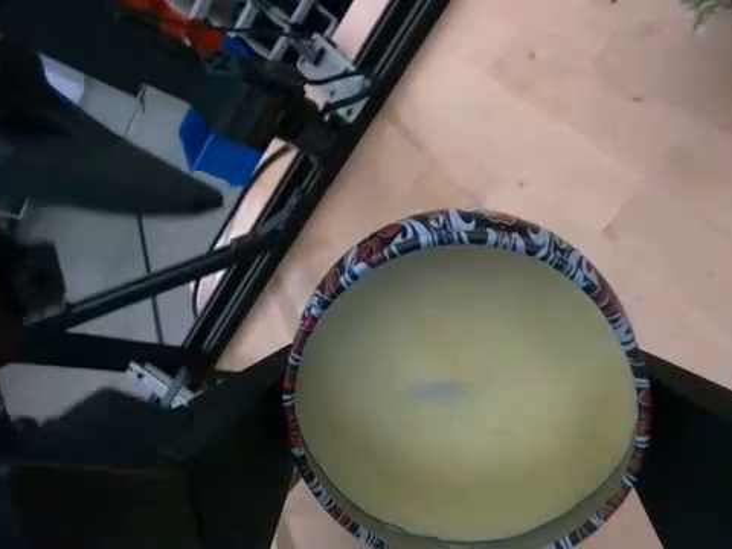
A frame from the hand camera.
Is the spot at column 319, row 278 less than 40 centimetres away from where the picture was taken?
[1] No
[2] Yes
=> 1
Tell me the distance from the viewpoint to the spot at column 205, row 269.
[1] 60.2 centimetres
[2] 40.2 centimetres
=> 1
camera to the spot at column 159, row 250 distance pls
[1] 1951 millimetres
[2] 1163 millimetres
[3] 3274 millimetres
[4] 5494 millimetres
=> 3
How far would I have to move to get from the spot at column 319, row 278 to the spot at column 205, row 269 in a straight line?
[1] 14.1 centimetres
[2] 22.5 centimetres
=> 1
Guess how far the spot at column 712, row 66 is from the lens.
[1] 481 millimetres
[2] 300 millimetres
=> 2
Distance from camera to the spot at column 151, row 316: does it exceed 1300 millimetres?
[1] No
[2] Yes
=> 2
